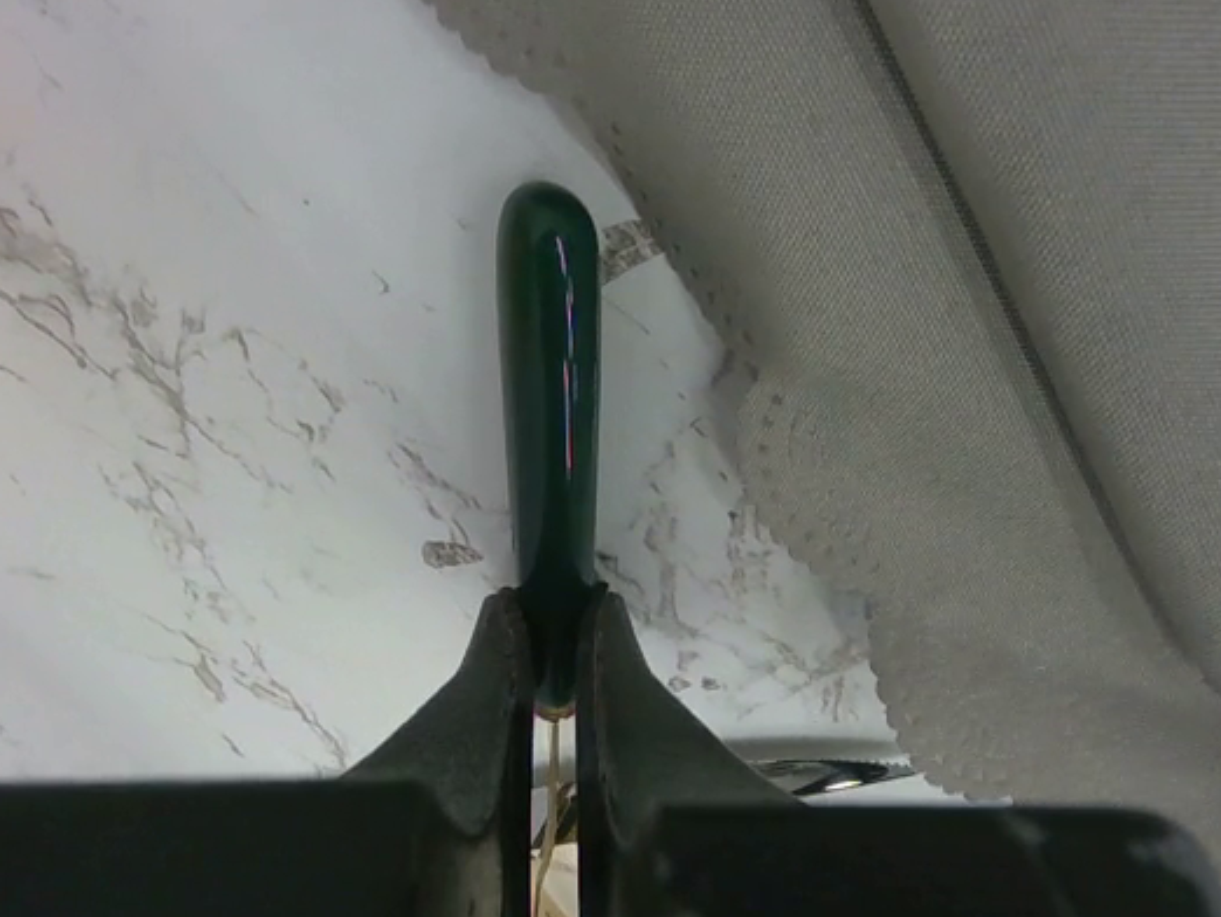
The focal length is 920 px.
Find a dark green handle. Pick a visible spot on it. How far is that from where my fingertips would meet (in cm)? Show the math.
Where the fingertips would meet: pixel (561, 616), depth ≈ 14.9 cm
Dark green handle: pixel (546, 242), depth ≈ 11.1 cm
Forward = object depth - fingertip depth = 11.1 - 14.9 = -3.8 cm
Right of the fingertips ≈ -0.1 cm
Down from the fingertips ≈ -5.0 cm
Total distance = √(forward² + right² + down²) = √((-3.8)² + (-0.1)² + (-5.0)²) = 6.3 cm
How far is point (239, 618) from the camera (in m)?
0.177
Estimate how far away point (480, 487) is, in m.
0.144
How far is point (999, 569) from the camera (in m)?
0.119
